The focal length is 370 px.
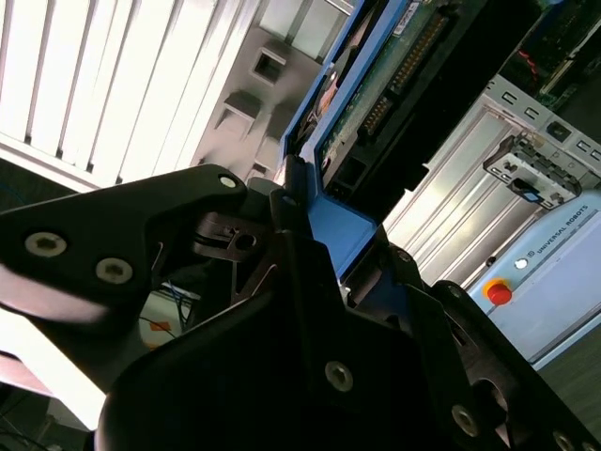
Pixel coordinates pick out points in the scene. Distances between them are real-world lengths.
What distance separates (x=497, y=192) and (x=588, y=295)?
22.6 cm

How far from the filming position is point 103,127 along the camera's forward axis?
46.0 cm

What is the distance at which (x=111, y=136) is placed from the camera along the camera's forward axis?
46.6cm

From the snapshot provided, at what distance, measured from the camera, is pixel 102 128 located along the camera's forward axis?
461 mm

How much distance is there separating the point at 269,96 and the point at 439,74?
1.123ft

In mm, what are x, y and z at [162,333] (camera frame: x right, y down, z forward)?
(-589, 471, 1590)

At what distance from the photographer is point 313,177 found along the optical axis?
142mm

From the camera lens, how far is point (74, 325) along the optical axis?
0.216 ft

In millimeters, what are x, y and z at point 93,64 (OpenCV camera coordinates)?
(-237, -183, 422)

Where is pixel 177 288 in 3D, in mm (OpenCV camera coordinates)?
(-465, 249, 1414)

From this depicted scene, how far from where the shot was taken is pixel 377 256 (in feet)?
0.436

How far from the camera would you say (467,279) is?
564mm

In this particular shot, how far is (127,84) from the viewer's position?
433 mm

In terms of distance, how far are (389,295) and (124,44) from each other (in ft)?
1.423

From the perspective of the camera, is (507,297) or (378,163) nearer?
(378,163)

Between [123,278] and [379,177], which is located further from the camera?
[379,177]

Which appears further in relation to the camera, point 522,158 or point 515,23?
point 522,158

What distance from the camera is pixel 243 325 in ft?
0.245

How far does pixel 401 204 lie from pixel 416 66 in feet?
1.317

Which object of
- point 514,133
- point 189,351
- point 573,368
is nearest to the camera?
point 189,351

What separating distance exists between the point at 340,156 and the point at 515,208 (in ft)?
1.512

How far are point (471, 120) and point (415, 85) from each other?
1.238 ft

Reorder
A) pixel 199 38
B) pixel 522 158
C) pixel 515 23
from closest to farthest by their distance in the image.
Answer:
1. pixel 515 23
2. pixel 522 158
3. pixel 199 38
